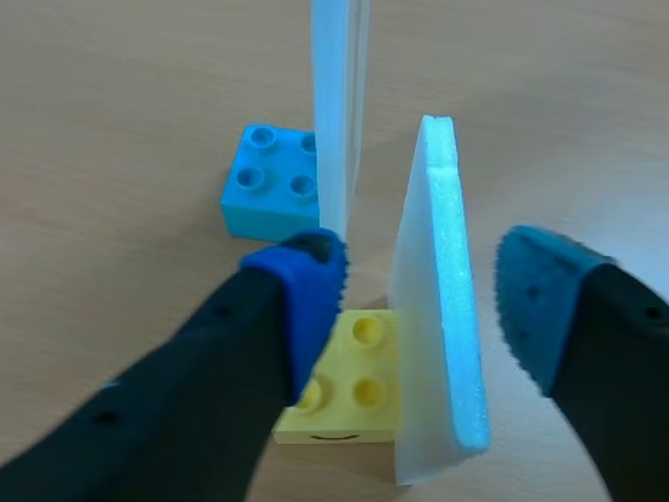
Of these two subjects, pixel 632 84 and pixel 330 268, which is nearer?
pixel 330 268

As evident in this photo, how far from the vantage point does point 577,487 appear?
14.9 cm

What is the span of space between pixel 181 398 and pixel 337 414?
64 millimetres

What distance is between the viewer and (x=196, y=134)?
0.659 ft

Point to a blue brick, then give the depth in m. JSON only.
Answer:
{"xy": [266, 181], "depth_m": 0.167}

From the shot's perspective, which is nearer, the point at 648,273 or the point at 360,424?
the point at 360,424

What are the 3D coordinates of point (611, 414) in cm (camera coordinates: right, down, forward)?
(4.9, 2.9, 9.6)

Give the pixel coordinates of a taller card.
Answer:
(341,17)

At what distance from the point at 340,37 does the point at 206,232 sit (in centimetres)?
10.5

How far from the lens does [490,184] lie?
7.61 inches

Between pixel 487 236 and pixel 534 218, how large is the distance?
19 millimetres

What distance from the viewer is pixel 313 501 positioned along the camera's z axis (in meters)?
0.148

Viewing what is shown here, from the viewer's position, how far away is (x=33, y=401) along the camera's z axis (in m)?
0.158

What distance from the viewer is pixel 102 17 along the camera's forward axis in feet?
0.743

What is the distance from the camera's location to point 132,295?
173mm

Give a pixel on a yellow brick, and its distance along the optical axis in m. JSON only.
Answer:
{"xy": [351, 380], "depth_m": 0.139}

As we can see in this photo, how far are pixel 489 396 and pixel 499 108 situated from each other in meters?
0.110

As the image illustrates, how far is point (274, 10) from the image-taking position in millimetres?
231

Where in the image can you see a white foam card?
(441, 245)

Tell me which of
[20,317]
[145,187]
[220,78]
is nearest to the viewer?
[20,317]

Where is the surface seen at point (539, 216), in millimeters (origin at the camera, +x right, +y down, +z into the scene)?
(71, -12, 188)
